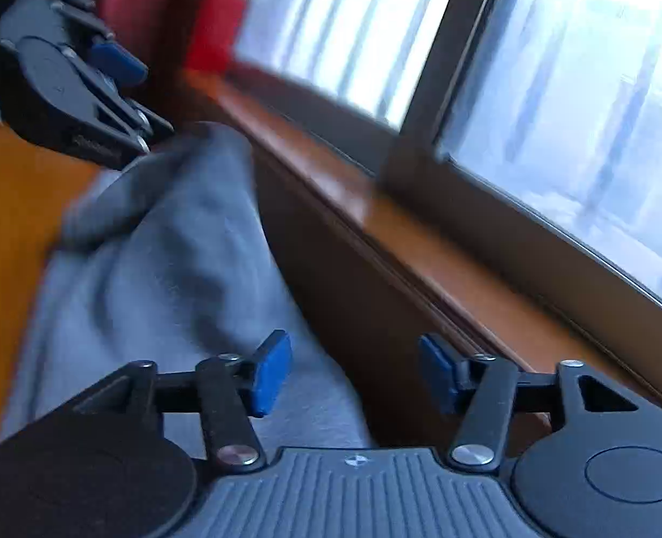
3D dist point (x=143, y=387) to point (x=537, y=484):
8.0 cm
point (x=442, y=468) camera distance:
5.5 cm
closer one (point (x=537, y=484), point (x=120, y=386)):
Point (x=537, y=484)
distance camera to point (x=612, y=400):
6.9 cm
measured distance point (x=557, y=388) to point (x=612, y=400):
1.4 cm
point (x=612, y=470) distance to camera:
4.6 cm
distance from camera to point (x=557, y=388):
7.8 cm
